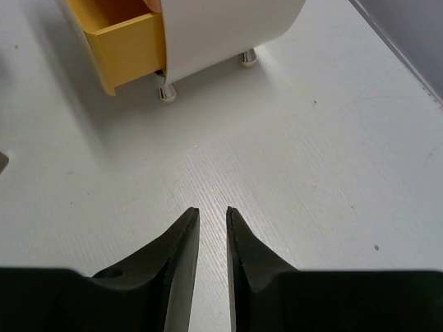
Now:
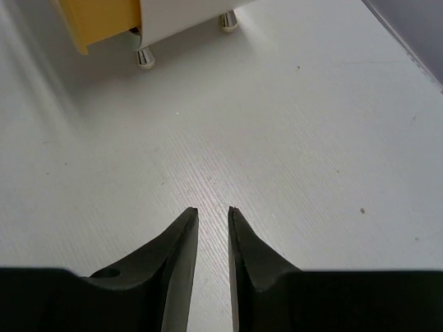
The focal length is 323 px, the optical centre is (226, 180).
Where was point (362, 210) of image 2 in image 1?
[376, 247]
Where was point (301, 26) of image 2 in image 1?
[318, 61]
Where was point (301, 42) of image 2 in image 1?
[318, 77]
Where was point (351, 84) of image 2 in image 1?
[367, 119]
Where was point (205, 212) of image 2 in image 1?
[220, 245]
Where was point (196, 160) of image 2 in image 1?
[213, 193]
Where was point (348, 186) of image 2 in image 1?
[363, 222]
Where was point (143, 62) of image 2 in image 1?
[165, 97]
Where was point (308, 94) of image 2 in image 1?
[324, 129]
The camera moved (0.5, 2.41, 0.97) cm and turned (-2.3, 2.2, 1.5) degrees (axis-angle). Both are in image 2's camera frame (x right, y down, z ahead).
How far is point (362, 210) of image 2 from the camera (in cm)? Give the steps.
Same point in image 1: (376, 247)
Lens distortion: small
Corrected for the turn = (376, 247) rotated by (2.3, -2.2, -1.5) degrees = (362, 229)
Disparity in y = 229 − 210 = 19 px
Pixels from centre = 229 − 180 = 49 px
Depth = (focal length × move down − pixels from centre × move ahead) ÷ disparity = (323 × 2.41 − 49 × 0.97) ÷ 19 = (778.43 − 47.53) ÷ 19 = 730.9 ÷ 19 = 38.5 cm
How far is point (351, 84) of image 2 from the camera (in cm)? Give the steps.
Same point in image 1: (367, 119)
Lens distortion: small
Corrected for the turn = (367, 119) rotated by (2.3, -2.2, -1.5) degrees = (352, 103)
Disparity in y = 103 − 84 = 19 px
Pixels from centre = 103 − 180 = -77 px
Depth = (focal length × move down − pixels from centre × move ahead) ÷ disparity = (323 × 2.41 − (-77) × 0.97) ÷ 19 = (778.43 − (-74.69)) ÷ 19 = 853.12 ÷ 19 = 44.9 cm
